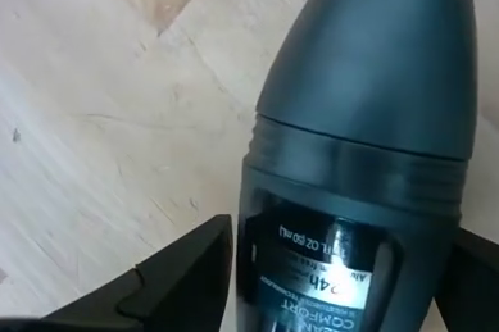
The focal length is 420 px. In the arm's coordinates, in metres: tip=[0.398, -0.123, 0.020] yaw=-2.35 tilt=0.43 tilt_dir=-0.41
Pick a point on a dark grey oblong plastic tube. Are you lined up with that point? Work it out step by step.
Dark grey oblong plastic tube: at (359, 153)
Going straight down, the gripper lands at: (329, 234)
Error right in the picture ≈ 0.009 m
Error up in the picture ≈ 0.018 m
Picture right, in the arm's axes = (cos(yaw), sin(yaw)) = (cos(-2.35), sin(-2.35)) = (-0.703, -0.711)
Picture up, in the arm's axes = (-sin(yaw), cos(yaw)) = (0.711, -0.703)
Move = error right · picture right + error up · picture up = 0.009 · (-0.703, -0.711) + 0.018 · (0.711, -0.703) = (0.006, -0.019) m
New position = tip + move = (0.398, -0.123) + (0.006, -0.019) = (0.404, -0.142) m
Length of the move = √(0.006² + (-0.019)²) = 0.01992 m
Lined up (within 0.02 m)? 0.01992 < 0.02, so yes
